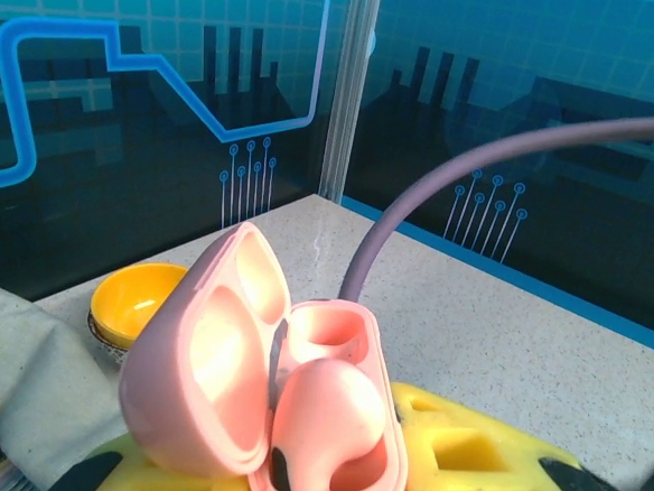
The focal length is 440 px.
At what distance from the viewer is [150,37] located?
48.9cm

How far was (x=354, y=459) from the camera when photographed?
0.189ft

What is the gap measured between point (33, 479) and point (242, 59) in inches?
20.93

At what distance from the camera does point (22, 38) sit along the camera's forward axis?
39.3cm

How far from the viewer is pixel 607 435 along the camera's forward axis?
45.5cm

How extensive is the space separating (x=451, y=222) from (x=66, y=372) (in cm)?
64.0

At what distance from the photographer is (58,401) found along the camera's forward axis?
34.3 cm

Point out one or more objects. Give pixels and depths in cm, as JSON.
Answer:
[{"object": "pink charging case", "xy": [233, 372], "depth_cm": 6.3}, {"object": "grey cloth", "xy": [20, 361], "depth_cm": 38.4}, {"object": "yellow bowl", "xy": [143, 303], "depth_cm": 45.2}]

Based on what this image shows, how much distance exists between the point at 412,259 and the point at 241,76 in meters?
0.383

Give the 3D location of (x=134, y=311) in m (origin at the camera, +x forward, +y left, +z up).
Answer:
(0.442, 0.197, -0.067)

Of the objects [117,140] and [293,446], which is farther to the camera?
[117,140]

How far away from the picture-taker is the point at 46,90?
16.75 inches

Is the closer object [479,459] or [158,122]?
[479,459]

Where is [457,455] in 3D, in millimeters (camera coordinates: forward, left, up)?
(68, -21, -33)

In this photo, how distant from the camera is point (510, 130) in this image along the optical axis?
0.688 meters

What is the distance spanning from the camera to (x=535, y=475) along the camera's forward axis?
0.187ft

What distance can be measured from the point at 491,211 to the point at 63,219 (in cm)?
63.6

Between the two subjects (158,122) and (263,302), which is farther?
(158,122)
